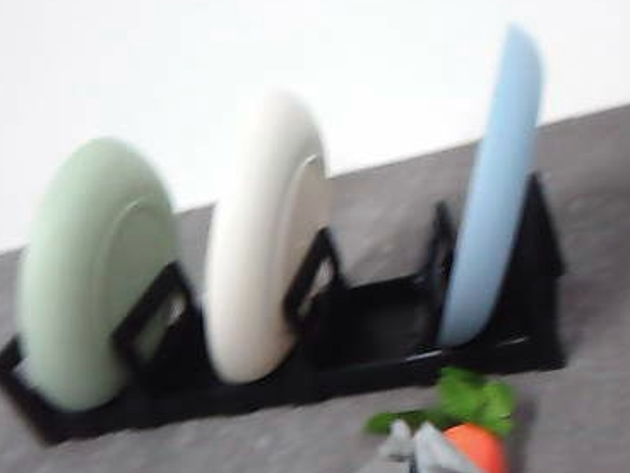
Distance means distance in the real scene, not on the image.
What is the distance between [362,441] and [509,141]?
20.4 cm

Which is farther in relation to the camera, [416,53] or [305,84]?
[305,84]

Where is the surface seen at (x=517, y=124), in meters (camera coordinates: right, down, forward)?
(0.098, -0.055, 0.371)

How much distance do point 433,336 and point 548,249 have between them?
9.4cm

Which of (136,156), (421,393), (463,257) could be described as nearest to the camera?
(463,257)

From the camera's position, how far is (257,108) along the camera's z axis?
1.460 ft

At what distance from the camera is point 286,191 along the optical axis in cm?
45.2

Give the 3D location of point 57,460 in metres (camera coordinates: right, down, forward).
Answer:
(-0.186, 0.164, 0.581)

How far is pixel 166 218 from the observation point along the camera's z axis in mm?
595

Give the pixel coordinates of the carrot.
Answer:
(473,444)

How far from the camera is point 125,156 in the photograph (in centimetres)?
54.2

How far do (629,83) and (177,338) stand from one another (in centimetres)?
48.0

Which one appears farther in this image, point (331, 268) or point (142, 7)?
point (142, 7)

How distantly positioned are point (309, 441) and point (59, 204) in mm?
207

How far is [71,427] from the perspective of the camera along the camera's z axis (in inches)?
23.34

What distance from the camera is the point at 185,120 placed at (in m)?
0.892

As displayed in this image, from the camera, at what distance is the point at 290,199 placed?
0.455 meters

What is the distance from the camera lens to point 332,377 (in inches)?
19.82
